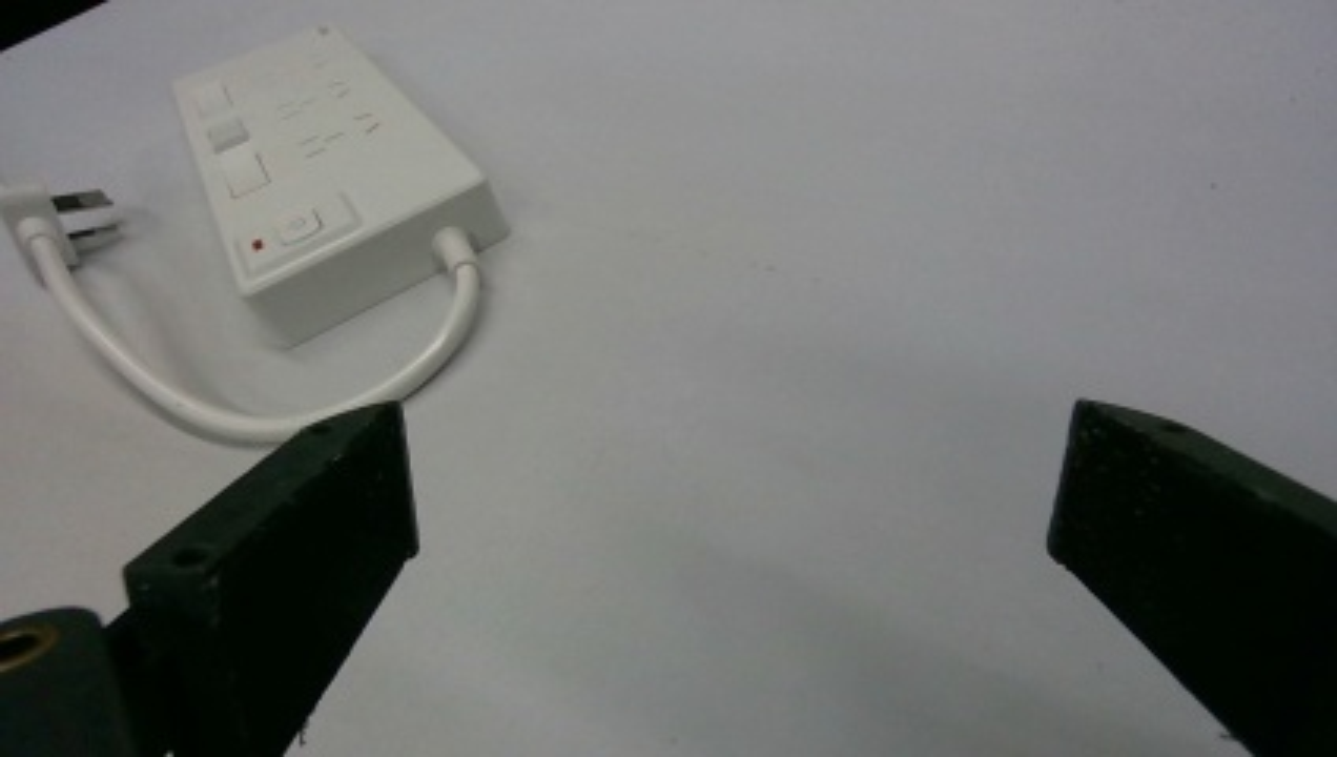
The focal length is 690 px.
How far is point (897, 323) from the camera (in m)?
0.190
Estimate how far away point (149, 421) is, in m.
0.212
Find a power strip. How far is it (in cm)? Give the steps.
Location: (335, 175)
Opposite edges: (218, 221), (424, 118)
Size in the image = sqrt((424 - 218)^2 + (221 - 118)^2) = 230 px
Actual size ≈ 8.2 cm
Distance = focal length * actual size / size in the image = 690 * 8.2 / 230 = 24.6 cm
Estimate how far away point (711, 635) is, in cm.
14.2
